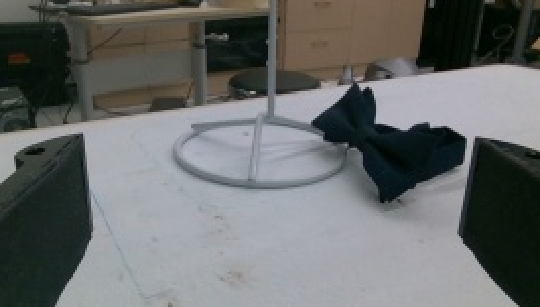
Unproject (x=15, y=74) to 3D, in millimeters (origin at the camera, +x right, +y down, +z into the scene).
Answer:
(-1476, -458, 2413)

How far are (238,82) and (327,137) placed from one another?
1.180 m

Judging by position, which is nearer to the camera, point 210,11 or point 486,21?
point 210,11

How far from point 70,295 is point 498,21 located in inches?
157.59

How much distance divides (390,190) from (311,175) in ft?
0.190

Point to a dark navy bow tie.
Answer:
[392,155]

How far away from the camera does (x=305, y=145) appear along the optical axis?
37.1 centimetres

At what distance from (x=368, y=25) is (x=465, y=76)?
2.857 metres

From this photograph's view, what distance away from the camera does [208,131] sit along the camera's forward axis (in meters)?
0.398

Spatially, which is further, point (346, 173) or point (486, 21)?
point (486, 21)

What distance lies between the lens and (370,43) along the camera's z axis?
338.0cm

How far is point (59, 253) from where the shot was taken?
0.263 ft

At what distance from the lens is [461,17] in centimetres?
146.5

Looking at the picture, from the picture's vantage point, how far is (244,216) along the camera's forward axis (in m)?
0.263

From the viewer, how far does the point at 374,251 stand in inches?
9.34

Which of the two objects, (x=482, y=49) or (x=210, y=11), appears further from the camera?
(x=482, y=49)

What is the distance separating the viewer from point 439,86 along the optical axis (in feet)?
1.877

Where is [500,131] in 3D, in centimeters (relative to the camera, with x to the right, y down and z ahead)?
(21.0, -2.1, 42.1)
